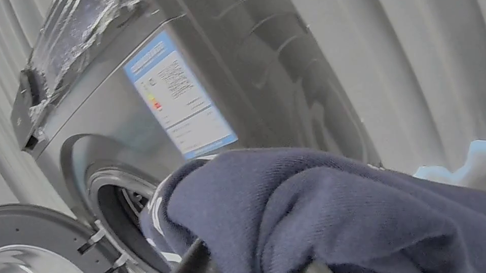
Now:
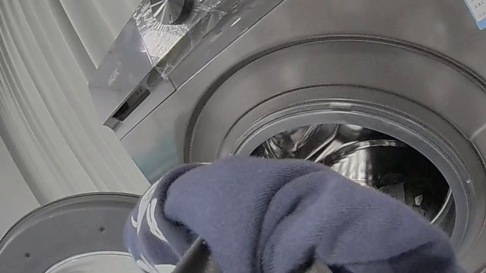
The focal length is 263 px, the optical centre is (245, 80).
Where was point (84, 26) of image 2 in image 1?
[33, 31]
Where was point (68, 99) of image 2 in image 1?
hidden
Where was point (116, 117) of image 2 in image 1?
[27, 147]
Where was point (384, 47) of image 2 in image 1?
[135, 152]
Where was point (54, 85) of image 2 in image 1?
[13, 81]
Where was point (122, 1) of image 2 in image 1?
hidden
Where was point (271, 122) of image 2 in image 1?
[99, 176]
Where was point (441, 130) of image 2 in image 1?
hidden
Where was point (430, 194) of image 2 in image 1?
hidden
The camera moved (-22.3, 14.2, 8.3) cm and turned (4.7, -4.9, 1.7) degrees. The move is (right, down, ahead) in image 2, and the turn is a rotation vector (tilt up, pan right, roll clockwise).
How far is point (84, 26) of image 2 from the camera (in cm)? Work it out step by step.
Same point in image 1: (33, 31)
Lens distortion: too large to triangulate
Depth ≈ 117.8 cm
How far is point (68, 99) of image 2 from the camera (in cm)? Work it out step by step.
Same point in image 1: hidden, so can't triangulate
Depth ≈ 146.6 cm
